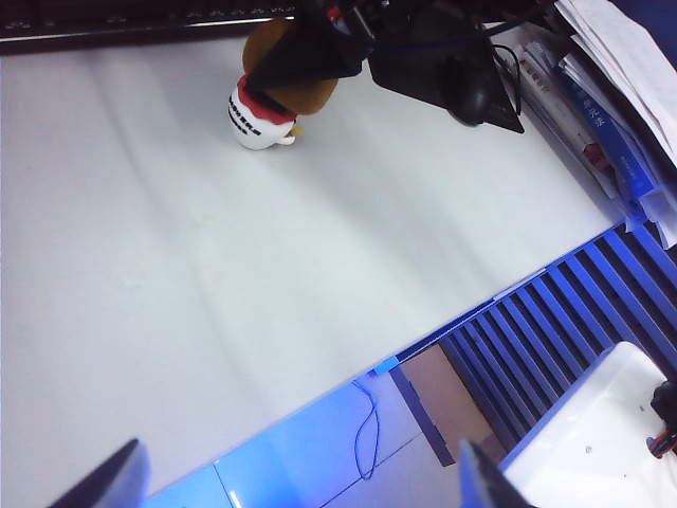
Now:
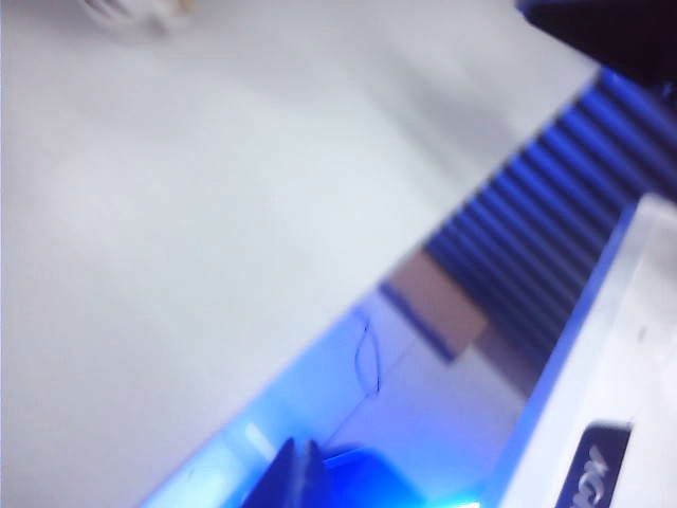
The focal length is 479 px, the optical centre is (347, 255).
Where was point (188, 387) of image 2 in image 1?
[248, 401]
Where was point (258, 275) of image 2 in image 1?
[305, 337]
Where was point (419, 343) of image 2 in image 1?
[420, 439]
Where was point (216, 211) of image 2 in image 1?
[285, 287]
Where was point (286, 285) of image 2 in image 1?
[322, 347]
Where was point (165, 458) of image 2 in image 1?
[226, 442]
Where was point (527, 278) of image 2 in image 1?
[533, 397]
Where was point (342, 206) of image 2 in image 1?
[371, 300]
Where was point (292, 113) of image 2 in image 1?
[349, 227]
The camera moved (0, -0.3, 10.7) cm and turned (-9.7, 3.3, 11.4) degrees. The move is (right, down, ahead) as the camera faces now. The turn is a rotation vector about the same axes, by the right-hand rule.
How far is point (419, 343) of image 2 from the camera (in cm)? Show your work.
Same point in image 1: (420, 439)
Lens distortion: small
With the camera's turn undone = (420, 439) rotated by (9.7, -3.3, -11.4) degrees = (415, 336)
Shift in y = 336 − 343 = -7 px, too small to triangulate
Estimated depth ≈ 129.4 cm
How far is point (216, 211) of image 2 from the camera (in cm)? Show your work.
Same point in image 1: (285, 287)
Lens distortion: small
With the camera's turn undone = (285, 287) rotated by (9.7, -3.3, -11.4) degrees = (256, 221)
Shift in x = 256 − 216 = 40 px
Pixels from centre = 256 − 347 = -91 px
Depth = (focal length × move right − pixels from centre × move ahead) / shift = (479 × 0 − (-91) × 10.7) / 40 = (0 − (-973.7)) / 40 = 973.7 / 40 = 24.3 cm
